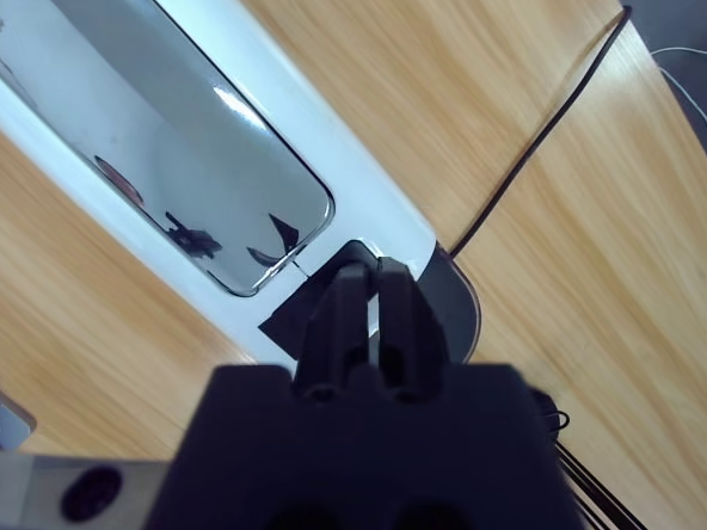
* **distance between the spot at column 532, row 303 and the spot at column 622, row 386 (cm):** 16.4
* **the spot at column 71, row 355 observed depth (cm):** 33.4
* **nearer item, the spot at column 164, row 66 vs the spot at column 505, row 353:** spot at column 164, row 66
